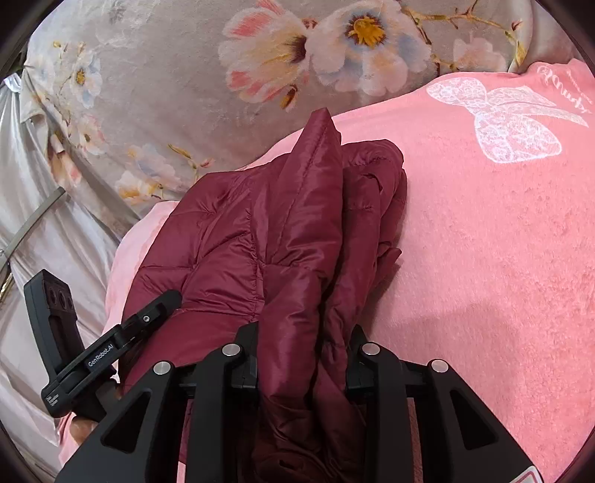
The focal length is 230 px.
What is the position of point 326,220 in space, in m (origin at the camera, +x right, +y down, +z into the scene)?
(0.012, -0.012, 0.093)

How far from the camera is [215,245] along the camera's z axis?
149 mm

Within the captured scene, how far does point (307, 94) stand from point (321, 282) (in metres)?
0.405

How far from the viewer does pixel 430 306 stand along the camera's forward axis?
0.118 m

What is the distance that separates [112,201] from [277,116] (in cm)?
60.6

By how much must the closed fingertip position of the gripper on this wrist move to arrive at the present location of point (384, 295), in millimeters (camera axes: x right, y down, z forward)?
(56, -6, 14)

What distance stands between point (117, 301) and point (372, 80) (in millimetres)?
788

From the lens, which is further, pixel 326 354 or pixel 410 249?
pixel 410 249

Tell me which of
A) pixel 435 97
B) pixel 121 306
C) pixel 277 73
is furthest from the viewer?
pixel 121 306

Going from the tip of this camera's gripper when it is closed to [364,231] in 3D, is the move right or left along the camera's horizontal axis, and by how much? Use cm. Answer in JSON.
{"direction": "right", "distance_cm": 3.1}

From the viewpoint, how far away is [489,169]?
0.143 meters

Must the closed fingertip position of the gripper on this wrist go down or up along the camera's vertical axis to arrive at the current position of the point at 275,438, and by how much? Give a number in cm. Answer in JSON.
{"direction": "down", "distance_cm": 3.4}

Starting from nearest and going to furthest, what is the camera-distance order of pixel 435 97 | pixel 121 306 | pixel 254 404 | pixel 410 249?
pixel 254 404 < pixel 410 249 < pixel 435 97 < pixel 121 306

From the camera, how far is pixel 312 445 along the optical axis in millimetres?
65

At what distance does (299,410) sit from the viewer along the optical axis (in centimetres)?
6.8

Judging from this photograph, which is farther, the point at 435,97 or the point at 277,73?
the point at 277,73

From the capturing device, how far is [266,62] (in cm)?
29.6

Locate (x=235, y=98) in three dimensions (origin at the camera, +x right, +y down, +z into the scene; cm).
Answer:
(-11.9, -28.4, 35.4)

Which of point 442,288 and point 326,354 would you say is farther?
point 442,288

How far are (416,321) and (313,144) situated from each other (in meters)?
0.114

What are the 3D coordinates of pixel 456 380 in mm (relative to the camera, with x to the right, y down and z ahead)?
(55, 45, 56)

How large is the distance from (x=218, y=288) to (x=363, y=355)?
0.308 feet

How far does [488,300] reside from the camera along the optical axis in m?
0.094

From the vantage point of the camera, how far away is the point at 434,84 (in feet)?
0.910

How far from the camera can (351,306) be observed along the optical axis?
0.293ft

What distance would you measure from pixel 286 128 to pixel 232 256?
38.3 centimetres

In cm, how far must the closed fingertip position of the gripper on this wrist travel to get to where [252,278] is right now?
3.4
